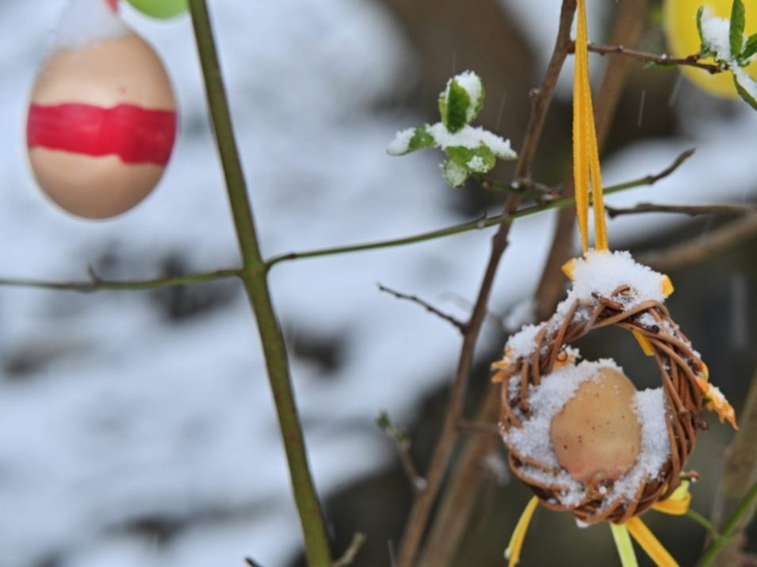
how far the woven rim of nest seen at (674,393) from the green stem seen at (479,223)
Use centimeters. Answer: 9.1 cm
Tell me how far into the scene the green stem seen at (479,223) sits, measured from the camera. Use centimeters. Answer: 43.7 cm
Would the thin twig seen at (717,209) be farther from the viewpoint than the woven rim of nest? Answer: Yes
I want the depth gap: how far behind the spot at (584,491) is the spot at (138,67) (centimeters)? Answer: 14.6 cm
